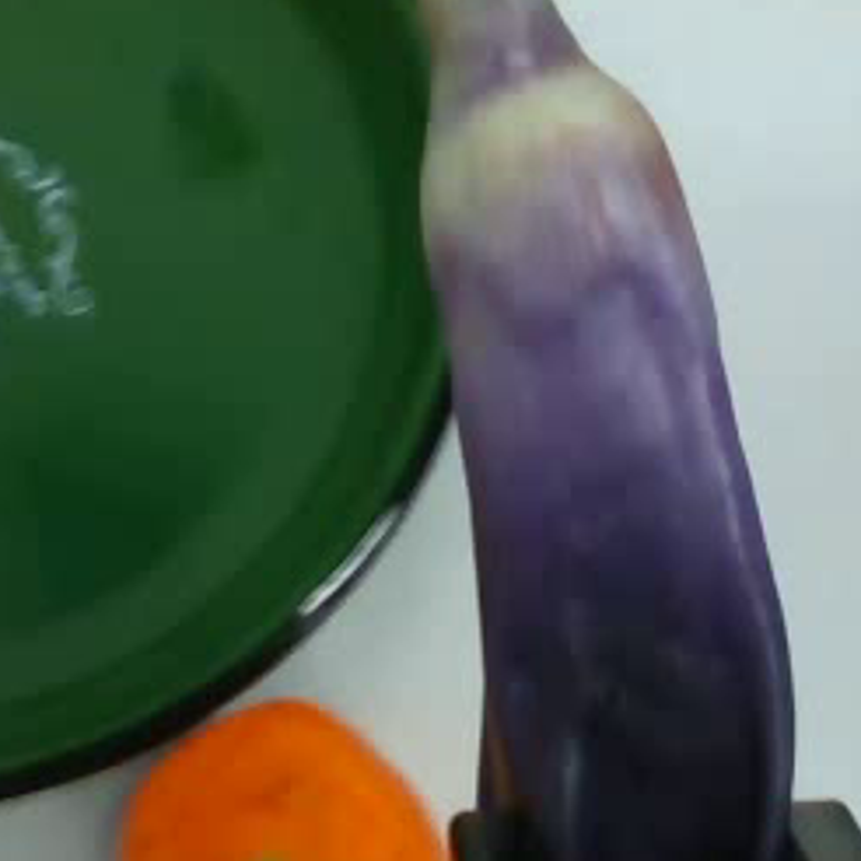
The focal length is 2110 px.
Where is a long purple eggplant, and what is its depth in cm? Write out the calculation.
Pixel: (635, 628)
Endpoints: (479, 591), (768, 559)
Size in pixels = √((768 − 479)² + (591 − 559)²) = 291 px
Real size ≈ 2.6 cm
Depth = focal length × real size ÷ size in pixels = 2110 × 2.6 ÷ 291 = 18.9 cm
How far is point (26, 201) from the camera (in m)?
0.435
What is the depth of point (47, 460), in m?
0.423
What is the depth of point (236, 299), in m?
0.424
